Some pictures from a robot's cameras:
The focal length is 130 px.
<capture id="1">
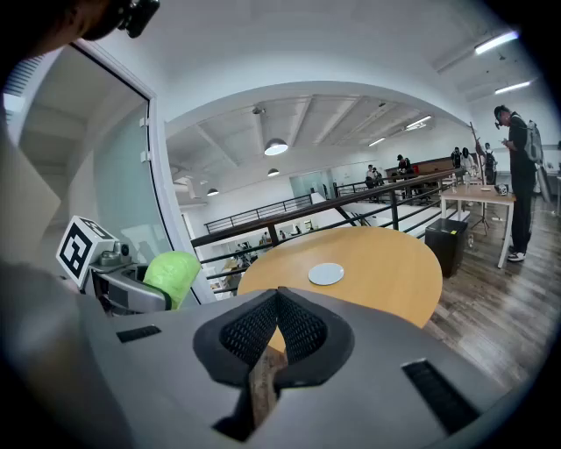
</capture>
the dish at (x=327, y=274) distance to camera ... 1.7 feet
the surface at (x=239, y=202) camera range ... 20.5 feet
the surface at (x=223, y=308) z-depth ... 0.2 feet
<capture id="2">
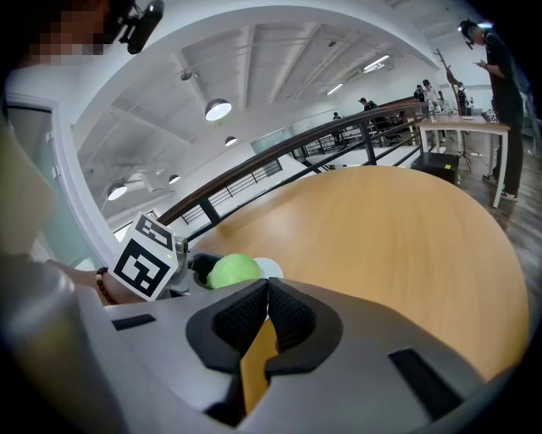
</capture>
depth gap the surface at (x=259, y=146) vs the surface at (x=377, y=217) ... 17.7 feet
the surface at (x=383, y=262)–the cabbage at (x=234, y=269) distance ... 0.7 feet
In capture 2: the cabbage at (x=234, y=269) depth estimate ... 0.6 feet
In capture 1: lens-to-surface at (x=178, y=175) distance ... 11.2 feet
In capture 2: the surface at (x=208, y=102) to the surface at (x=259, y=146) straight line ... 9.5 feet
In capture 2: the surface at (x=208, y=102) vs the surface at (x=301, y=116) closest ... The surface at (x=208, y=102)
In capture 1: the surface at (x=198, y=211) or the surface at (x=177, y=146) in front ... The surface at (x=177, y=146)
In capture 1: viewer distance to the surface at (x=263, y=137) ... 16.0 feet
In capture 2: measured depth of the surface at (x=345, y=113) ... 17.3 feet
